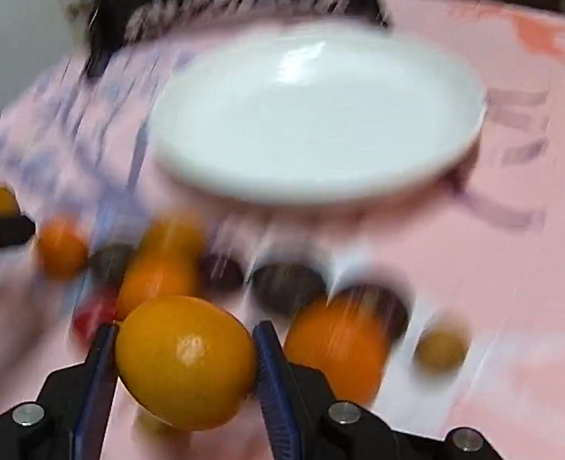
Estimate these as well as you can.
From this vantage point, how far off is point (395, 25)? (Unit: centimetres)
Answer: 46.8
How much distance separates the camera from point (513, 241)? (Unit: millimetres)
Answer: 228
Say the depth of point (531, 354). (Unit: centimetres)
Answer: 17.9
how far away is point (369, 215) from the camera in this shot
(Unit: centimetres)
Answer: 25.8
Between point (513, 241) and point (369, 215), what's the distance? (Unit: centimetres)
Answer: 9.4
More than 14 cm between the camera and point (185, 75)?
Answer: yes
